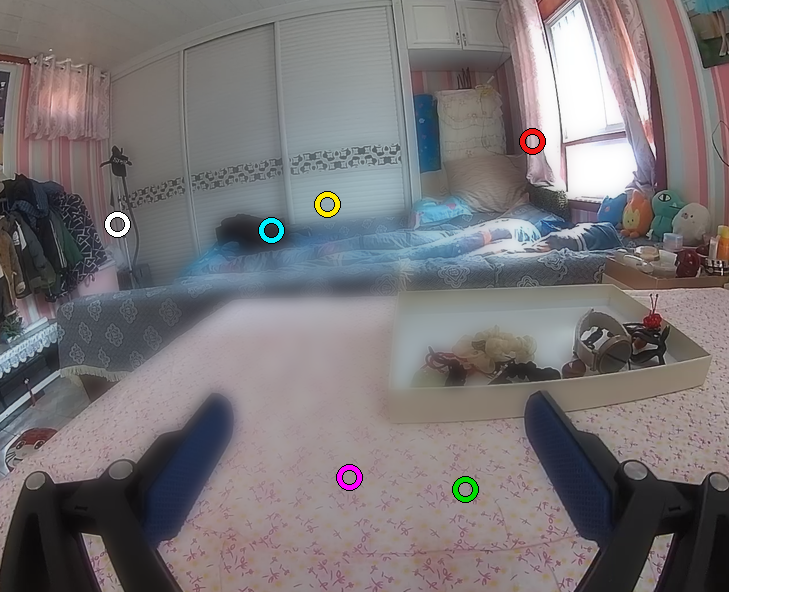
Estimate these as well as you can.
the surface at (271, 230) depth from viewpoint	245 cm
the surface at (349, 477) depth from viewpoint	22 cm
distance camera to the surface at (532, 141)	201 cm
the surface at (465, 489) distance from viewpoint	20 cm
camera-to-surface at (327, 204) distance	279 cm
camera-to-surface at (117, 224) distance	285 cm
